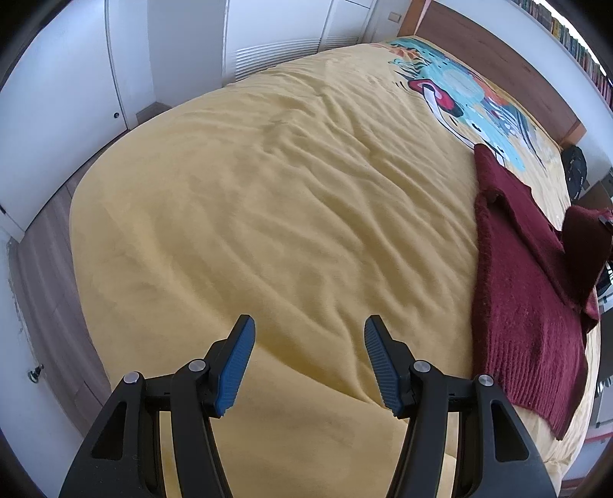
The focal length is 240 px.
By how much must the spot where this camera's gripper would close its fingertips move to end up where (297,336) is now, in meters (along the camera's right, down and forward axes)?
(-0.008, 0.029, 0.054)

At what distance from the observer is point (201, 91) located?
74.9 cm

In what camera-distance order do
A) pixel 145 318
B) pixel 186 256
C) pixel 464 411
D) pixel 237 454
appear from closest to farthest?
pixel 464 411, pixel 237 454, pixel 145 318, pixel 186 256

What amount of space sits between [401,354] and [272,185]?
0.214 metres

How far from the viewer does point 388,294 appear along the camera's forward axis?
0.213 metres

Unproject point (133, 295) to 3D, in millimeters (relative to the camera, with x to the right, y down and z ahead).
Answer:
(-156, 33, 167)

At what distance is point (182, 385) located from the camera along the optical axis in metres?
0.062

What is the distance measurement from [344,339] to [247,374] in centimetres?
8.6

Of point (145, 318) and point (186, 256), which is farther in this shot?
point (186, 256)

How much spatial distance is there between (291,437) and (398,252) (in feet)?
0.654

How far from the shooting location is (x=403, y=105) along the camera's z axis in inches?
15.34

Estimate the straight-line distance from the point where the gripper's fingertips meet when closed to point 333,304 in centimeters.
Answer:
7.5

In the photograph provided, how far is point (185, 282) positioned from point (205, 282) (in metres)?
0.020

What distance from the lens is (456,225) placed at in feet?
0.843

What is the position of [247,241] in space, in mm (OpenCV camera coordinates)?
(-56, -15, 213)

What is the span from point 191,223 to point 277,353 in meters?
0.147

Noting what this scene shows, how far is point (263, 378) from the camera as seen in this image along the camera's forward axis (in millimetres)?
164

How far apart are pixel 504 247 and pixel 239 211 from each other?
347mm

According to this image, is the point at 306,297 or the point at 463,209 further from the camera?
the point at 463,209

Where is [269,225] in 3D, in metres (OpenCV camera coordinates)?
(-0.037, -0.032, 0.224)

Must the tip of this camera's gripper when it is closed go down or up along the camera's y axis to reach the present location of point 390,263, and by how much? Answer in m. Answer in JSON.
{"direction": "up", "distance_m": 0.029}

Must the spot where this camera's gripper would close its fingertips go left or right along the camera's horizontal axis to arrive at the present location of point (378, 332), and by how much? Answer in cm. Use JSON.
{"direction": "right", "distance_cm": 3.1}

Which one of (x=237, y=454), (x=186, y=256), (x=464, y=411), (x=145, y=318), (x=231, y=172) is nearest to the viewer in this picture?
(x=464, y=411)

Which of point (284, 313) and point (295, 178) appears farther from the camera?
point (295, 178)

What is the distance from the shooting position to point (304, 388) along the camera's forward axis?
165mm

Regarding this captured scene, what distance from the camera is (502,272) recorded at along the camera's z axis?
227 millimetres

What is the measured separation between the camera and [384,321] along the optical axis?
20.3 cm
